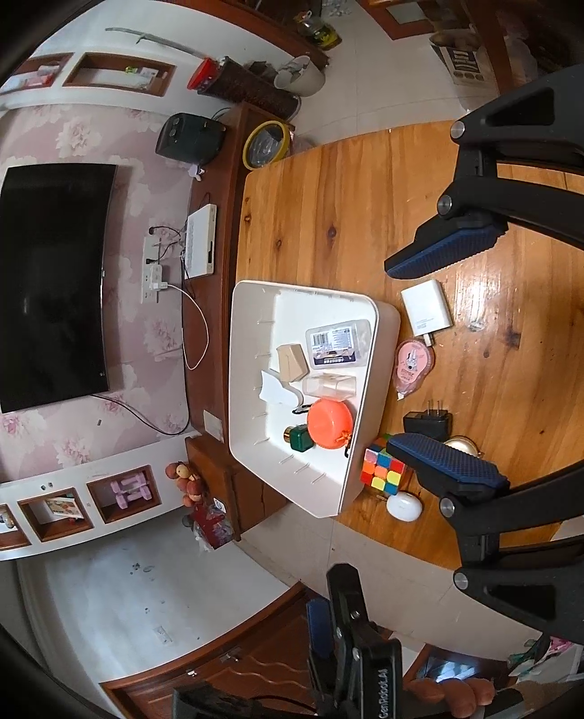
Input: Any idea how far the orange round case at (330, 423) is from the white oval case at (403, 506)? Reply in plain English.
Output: Measured point to point, the orange round case at (330, 423) and the white oval case at (403, 506) are 16.0 centimetres apart.
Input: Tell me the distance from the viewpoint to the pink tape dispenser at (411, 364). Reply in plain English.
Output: The depth of the pink tape dispenser at (411, 364) is 31.6 centimetres.
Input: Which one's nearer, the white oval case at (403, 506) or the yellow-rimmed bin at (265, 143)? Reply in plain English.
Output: Between the white oval case at (403, 506) and the yellow-rimmed bin at (265, 143), the one more in the foreground is the white oval case.
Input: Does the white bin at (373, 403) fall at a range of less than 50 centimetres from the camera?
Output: Yes
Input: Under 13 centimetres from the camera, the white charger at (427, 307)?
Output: No
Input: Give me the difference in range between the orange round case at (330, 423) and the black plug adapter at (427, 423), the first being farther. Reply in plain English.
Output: In this image, the orange round case at (330, 423) is behind the black plug adapter at (427, 423) by roughly 6.3 centimetres.
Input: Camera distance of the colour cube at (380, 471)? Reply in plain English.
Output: Along the camera's viewing axis, the colour cube at (380, 471) is 31.8 centimetres out.
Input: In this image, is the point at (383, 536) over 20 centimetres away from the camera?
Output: Yes
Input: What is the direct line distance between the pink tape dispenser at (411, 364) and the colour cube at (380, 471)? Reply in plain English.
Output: As the crow flies, the pink tape dispenser at (411, 364) to the colour cube at (380, 471) is 13.7 centimetres.
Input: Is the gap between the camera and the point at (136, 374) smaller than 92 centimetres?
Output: No
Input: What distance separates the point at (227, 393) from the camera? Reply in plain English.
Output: In this image, the depth of the point at (227, 393) is roughly 117.7 centimetres.
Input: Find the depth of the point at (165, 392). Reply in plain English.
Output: The point at (165, 392) is at a depth of 132.3 centimetres.
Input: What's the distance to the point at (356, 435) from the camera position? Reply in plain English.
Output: The range from the camera to the point at (356, 435) is 29.7 centimetres.
